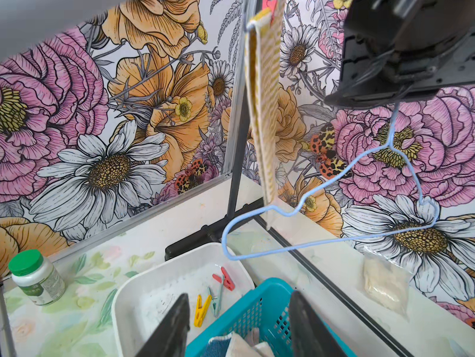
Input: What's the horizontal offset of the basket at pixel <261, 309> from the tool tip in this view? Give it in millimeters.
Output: right 38 millimeters
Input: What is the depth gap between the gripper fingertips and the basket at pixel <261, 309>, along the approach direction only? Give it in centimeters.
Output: about 17.4 centimeters
